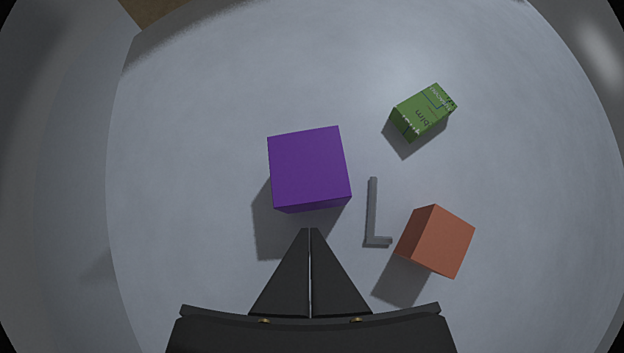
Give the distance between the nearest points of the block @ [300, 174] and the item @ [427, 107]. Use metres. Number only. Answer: 0.05
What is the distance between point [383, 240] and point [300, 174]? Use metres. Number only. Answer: 0.08
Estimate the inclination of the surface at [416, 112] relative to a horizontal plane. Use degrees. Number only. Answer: 0
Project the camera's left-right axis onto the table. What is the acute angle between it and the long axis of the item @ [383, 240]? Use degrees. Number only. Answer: 84
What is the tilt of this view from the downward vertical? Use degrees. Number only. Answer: 15
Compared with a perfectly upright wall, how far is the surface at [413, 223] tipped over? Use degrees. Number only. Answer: 0
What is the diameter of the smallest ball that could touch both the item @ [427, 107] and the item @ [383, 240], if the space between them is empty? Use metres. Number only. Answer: 0.04
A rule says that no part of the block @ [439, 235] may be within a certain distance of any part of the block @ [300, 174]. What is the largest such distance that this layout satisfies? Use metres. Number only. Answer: 0.05
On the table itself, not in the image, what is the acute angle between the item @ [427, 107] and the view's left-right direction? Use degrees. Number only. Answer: 32
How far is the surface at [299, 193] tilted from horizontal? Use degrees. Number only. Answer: 0
